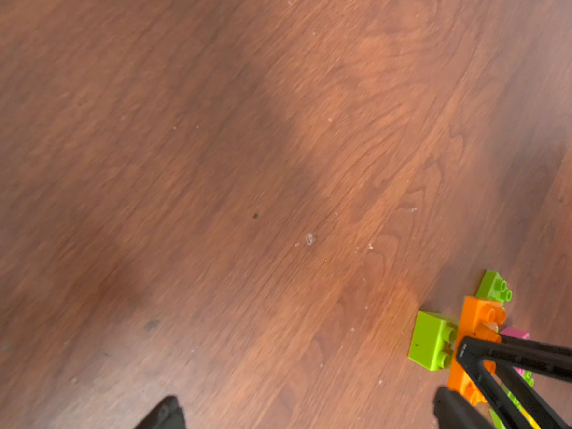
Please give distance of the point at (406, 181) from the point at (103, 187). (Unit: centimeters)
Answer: 15.8
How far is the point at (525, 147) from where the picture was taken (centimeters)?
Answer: 27.2
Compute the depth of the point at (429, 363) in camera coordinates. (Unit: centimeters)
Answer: 20.6
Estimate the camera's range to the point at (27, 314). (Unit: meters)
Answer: 0.110
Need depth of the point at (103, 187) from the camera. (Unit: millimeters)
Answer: 117
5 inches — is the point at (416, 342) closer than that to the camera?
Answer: no
